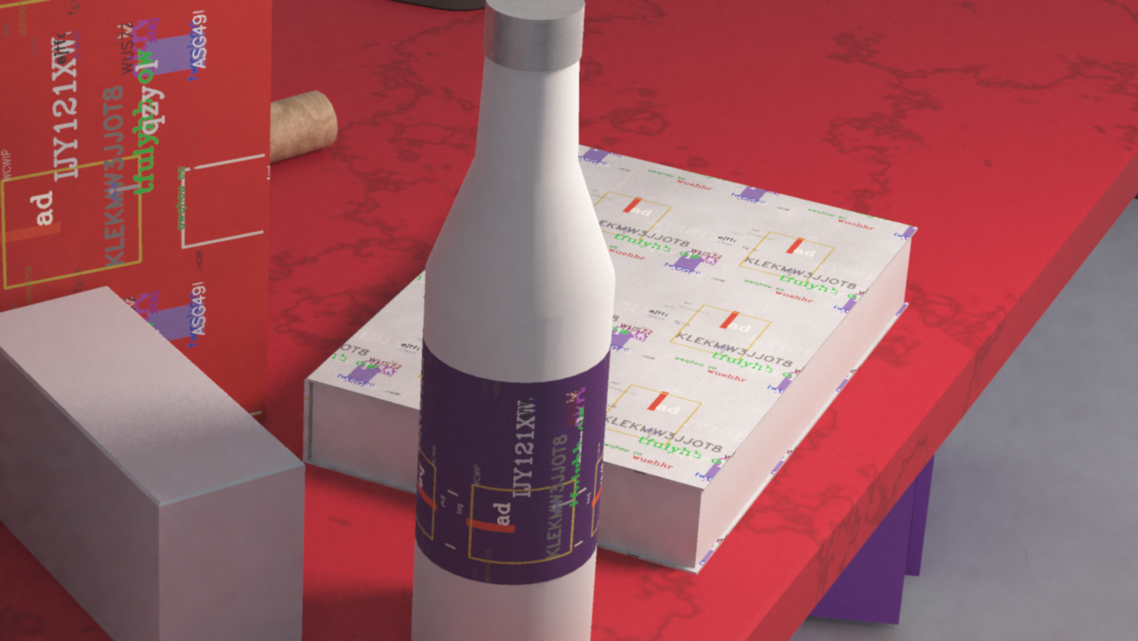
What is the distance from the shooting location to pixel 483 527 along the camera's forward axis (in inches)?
42.06

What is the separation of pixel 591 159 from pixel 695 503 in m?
0.25

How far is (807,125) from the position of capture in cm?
148.9

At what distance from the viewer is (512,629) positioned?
3.563 ft

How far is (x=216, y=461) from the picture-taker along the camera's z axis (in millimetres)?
1075

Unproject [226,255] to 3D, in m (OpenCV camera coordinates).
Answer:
(-0.122, -0.023, 1.195)

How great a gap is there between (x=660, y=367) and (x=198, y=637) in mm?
221

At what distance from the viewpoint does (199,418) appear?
1098 mm

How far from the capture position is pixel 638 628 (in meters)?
1.13

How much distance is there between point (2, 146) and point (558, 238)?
21.5 centimetres

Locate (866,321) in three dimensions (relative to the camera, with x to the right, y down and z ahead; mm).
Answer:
(115, 0, 1296)

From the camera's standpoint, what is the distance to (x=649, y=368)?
3.992 feet

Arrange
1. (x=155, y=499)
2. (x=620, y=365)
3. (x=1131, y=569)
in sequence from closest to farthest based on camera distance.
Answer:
(x=155, y=499), (x=620, y=365), (x=1131, y=569)

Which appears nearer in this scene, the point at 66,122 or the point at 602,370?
the point at 602,370

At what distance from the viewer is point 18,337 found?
1.14 meters

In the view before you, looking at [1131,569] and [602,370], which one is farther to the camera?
[1131,569]

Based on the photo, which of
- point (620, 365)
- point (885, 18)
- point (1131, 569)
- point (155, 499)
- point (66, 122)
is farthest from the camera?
point (1131, 569)

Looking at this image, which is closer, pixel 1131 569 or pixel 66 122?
pixel 66 122

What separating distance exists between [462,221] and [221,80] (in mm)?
161

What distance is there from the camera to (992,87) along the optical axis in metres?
1.54

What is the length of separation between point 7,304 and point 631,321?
23.5 centimetres

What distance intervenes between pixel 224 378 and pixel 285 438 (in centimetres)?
3.2

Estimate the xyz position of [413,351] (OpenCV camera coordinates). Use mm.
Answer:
(-57, 11, 1219)
